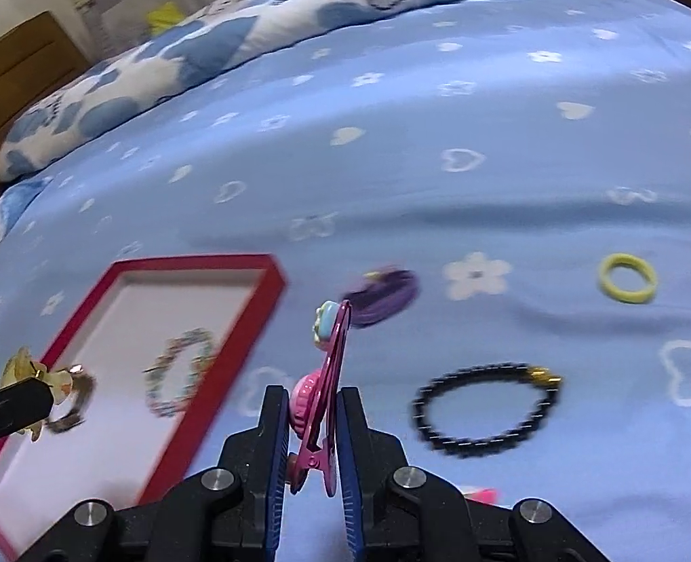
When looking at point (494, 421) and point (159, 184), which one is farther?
point (159, 184)

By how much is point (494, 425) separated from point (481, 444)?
0.01 metres

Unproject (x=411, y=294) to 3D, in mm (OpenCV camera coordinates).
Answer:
(42, 9, 263)

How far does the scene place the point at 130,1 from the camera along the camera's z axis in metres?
1.32

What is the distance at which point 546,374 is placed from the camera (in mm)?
193

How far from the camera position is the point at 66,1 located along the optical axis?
1.38 meters

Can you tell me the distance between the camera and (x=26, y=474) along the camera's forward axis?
0.25 meters

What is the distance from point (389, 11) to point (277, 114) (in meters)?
0.46

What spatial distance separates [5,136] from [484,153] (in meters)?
1.61

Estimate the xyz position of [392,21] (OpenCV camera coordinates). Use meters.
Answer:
(0.108, -0.536, 0.743)

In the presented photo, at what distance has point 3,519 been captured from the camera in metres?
0.22

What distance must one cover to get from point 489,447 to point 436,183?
8.69 inches

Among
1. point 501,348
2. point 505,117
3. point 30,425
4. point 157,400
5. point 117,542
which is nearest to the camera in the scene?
point 117,542

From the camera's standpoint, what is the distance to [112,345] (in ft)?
1.10

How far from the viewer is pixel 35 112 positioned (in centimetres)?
108.0

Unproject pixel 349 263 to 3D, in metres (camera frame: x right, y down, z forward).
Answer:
(0.003, -0.012, 0.303)

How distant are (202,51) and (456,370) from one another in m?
0.97

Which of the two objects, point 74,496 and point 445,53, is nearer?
point 74,496

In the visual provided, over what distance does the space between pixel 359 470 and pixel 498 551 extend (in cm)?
3.5

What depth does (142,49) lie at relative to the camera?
1.02m

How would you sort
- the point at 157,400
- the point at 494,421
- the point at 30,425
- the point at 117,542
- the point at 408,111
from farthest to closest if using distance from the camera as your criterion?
the point at 408,111 > the point at 157,400 > the point at 494,421 > the point at 30,425 > the point at 117,542

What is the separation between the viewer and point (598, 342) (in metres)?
0.19

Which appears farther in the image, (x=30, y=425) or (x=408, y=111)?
(x=408, y=111)
